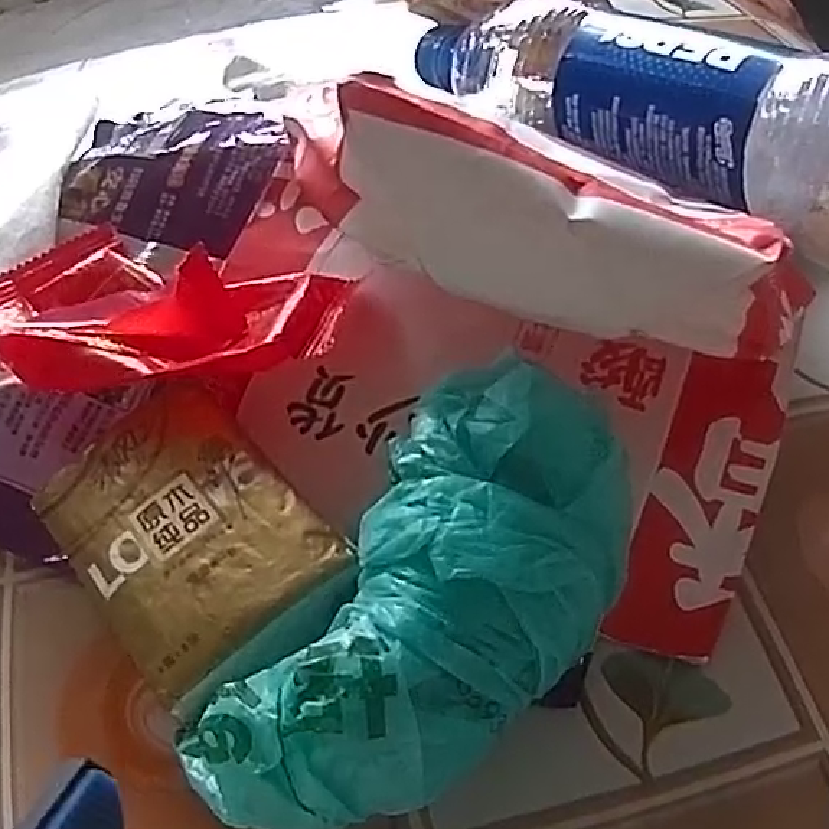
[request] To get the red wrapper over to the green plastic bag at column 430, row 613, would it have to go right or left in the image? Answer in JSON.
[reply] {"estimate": "right"}
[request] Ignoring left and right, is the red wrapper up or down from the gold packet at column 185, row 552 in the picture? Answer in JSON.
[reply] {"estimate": "up"}
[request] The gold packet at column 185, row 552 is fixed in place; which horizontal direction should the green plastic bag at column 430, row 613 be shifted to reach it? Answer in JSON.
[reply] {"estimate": "left"}
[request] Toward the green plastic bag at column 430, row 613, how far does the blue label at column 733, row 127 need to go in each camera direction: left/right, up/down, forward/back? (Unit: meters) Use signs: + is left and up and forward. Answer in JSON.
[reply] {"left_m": 0.080, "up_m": -0.127, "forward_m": -0.066}
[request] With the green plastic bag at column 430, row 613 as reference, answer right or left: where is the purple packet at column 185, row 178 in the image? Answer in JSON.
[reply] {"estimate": "left"}
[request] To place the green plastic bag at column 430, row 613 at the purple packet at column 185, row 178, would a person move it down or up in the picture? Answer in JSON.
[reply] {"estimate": "up"}
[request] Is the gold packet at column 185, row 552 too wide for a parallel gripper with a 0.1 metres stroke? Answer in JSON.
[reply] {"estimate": false}
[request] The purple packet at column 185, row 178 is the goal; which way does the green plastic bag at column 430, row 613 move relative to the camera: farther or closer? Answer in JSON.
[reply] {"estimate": "farther"}
